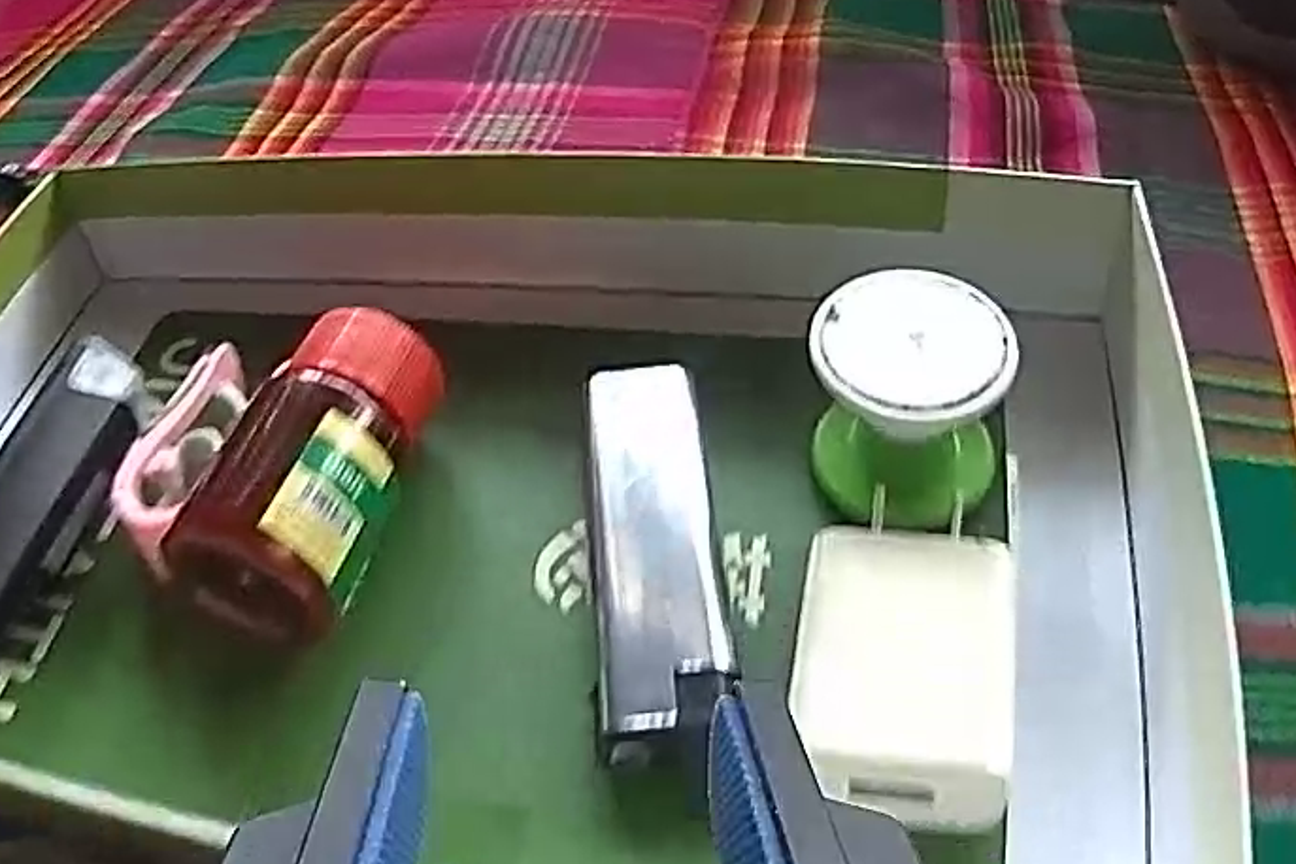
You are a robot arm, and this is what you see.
Question: To swap the places of the silver bar and the white plug, which way in the image must the silver bar move, left or right?
Answer: Right.

Question: Viewing this image upside down (turned, not mirrored), which side of the silver bar is the white plug on, right or left?
Answer: Left.

